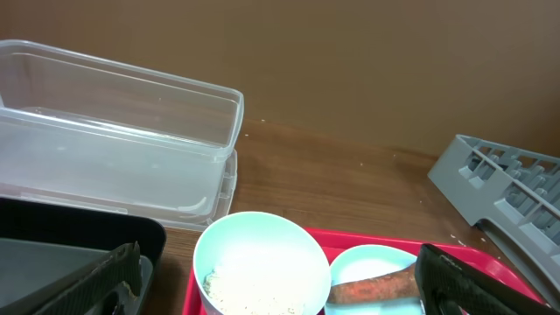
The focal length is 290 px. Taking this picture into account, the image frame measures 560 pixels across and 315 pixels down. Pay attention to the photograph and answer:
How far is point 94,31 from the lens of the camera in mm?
506

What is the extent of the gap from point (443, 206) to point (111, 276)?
0.542 m

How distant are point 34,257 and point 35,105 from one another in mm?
287

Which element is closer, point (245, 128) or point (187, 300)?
point (187, 300)

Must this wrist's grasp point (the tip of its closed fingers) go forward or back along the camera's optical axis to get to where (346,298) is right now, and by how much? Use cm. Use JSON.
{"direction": "forward", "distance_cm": 17.2}

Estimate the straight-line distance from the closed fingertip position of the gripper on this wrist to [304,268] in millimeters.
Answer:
201

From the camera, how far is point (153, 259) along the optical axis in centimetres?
26.4

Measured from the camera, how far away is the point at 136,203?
1.036ft

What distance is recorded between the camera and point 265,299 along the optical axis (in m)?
0.248

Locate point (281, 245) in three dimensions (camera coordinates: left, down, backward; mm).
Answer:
(-1, 93, -304)

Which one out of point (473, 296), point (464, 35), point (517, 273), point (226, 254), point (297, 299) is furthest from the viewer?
point (464, 35)

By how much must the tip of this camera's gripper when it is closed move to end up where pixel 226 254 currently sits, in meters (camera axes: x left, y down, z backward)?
(0.054, 0.063, -0.191)

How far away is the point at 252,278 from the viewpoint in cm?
26.5

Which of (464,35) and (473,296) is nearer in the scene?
(473,296)

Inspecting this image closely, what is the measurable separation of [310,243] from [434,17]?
19.70 inches

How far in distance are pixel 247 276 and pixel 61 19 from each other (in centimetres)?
54.7

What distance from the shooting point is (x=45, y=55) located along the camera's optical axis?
387 millimetres

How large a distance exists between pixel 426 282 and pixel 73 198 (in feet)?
1.119

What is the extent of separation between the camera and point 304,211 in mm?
390

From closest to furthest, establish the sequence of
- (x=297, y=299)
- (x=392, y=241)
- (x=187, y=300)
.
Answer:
(x=187, y=300) → (x=297, y=299) → (x=392, y=241)

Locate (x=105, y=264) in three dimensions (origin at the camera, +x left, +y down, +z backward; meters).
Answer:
(0.048, 0.029, -0.077)

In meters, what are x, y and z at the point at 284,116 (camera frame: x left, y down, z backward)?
(-0.009, -0.090, -0.618)

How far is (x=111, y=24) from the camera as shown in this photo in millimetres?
501

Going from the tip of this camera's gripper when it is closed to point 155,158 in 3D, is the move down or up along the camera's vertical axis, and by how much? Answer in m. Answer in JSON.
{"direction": "up", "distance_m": 0.033}

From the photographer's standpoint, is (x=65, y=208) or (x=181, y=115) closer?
(x=65, y=208)

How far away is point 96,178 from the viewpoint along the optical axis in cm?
31.6

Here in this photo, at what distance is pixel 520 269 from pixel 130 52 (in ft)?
2.396
